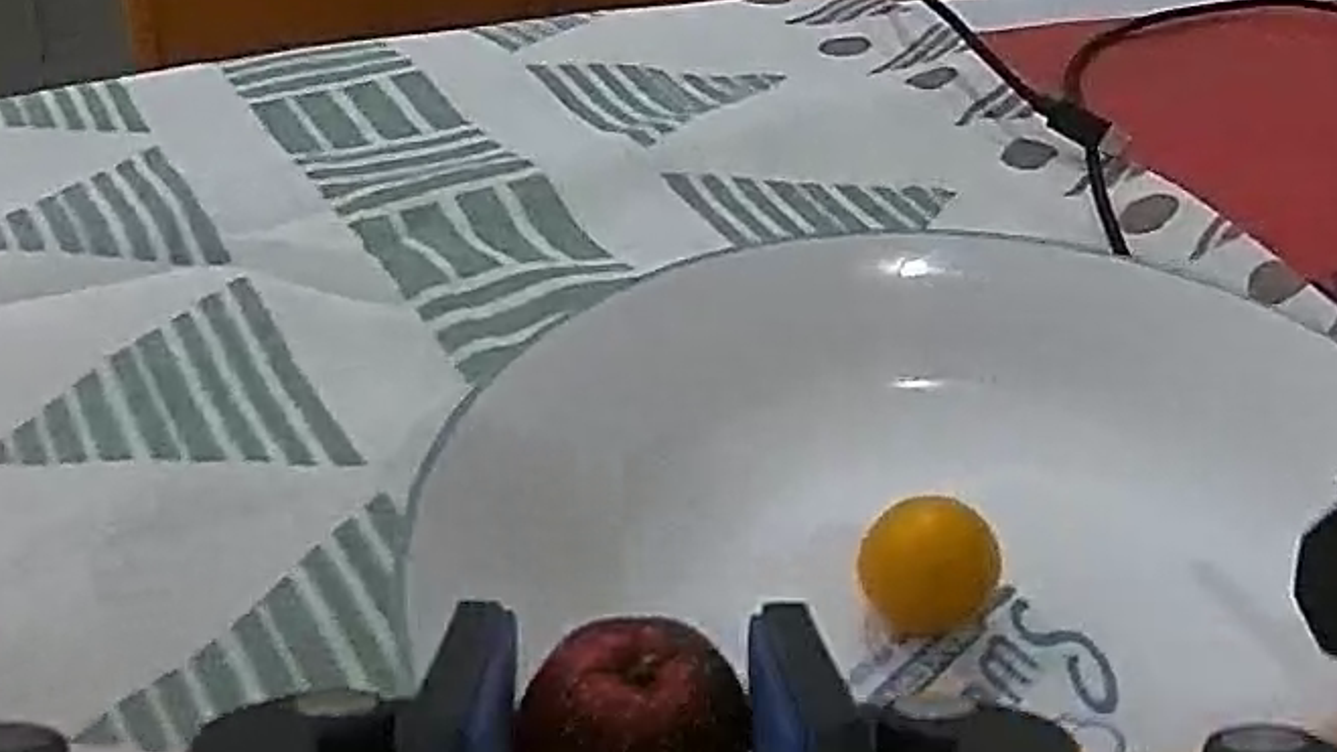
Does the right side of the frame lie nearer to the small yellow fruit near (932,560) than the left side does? yes
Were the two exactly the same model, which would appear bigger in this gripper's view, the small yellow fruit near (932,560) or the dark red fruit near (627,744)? the dark red fruit
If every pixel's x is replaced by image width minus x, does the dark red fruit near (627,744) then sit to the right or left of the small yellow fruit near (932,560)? right
